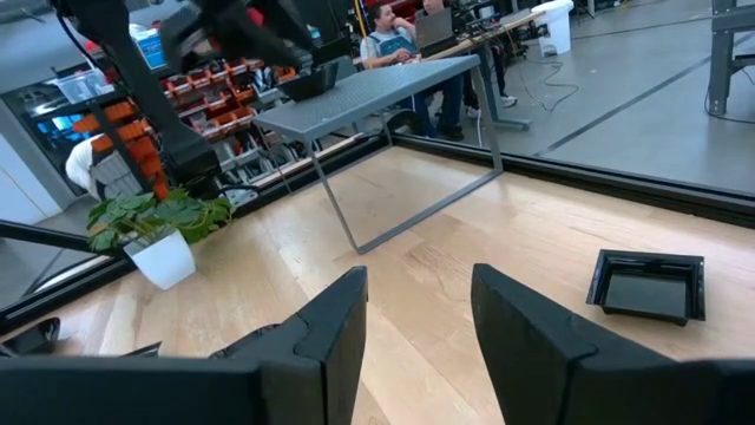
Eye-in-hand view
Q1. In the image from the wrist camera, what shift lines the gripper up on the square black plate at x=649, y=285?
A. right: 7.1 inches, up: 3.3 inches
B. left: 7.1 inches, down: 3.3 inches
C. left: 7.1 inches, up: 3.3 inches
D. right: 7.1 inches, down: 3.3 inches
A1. D. right: 7.1 inches, down: 3.3 inches

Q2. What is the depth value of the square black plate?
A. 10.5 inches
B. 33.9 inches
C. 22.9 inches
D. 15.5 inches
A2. A. 10.5 inches

